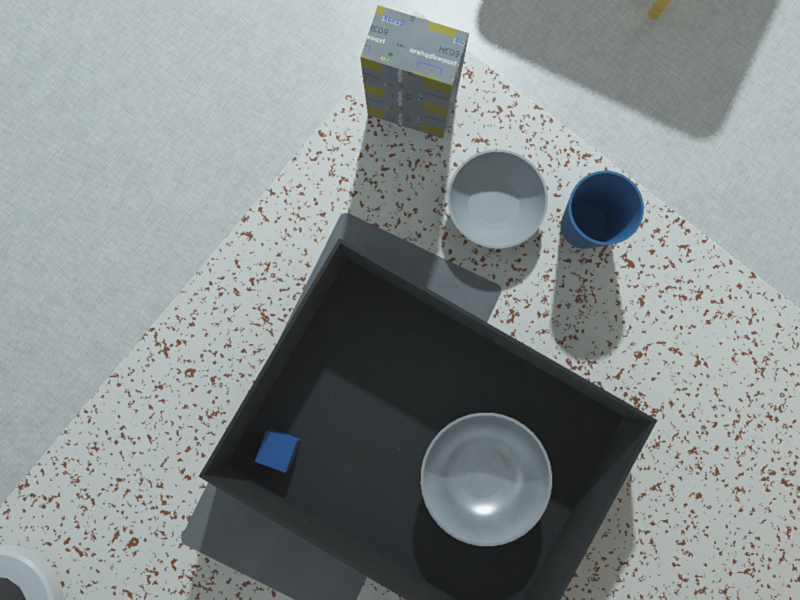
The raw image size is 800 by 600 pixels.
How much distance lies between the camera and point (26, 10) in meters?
1.715

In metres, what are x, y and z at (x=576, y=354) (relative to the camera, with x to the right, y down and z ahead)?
(0.219, 0.067, 1.007)

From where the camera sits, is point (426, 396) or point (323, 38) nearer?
point (426, 396)

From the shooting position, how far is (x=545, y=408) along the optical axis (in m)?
0.998

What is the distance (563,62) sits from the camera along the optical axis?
170.3 cm

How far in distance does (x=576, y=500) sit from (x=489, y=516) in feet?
0.360

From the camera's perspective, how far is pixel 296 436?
3.264ft

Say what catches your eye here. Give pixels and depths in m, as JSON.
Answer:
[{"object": "box", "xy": [412, 70], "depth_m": 0.846}]

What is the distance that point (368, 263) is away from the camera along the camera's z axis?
938mm

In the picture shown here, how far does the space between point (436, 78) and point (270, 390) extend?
42.4 centimetres

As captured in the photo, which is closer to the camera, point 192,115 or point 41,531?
point 41,531

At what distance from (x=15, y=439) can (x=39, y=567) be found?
76.1 cm

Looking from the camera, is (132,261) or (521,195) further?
(132,261)

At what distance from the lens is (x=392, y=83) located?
35.16 inches

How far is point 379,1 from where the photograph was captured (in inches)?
67.54

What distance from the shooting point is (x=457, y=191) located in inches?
39.54

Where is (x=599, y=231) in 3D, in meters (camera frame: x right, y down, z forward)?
(0.249, -0.086, 1.017)

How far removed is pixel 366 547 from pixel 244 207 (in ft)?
2.947
